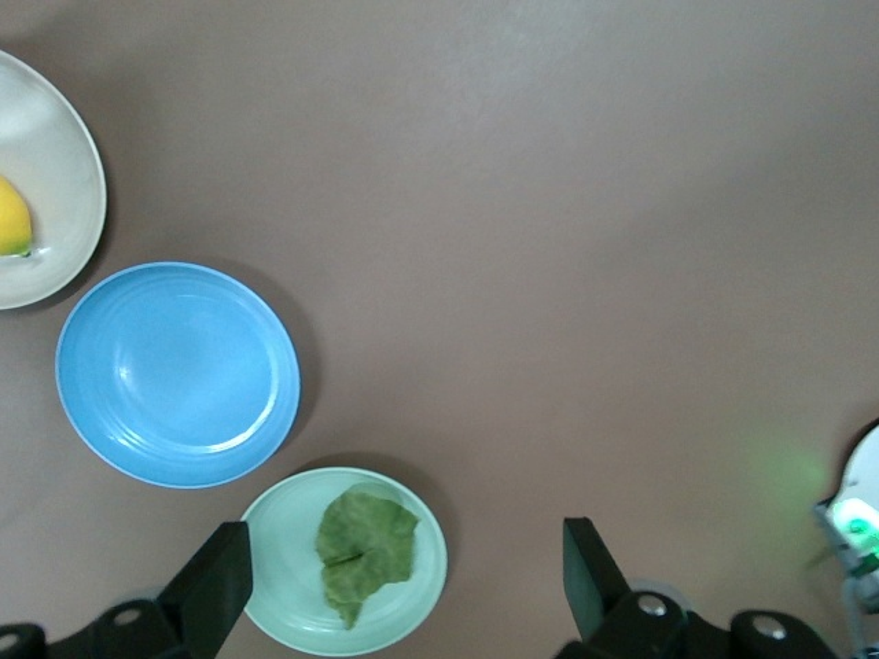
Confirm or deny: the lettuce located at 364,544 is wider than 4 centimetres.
Yep.
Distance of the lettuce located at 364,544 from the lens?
49.4 centimetres or so.
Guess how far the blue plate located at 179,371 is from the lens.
Roughly 45.5 centimetres.
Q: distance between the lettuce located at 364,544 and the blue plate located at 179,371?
Roughly 22.8 centimetres in a straight line.
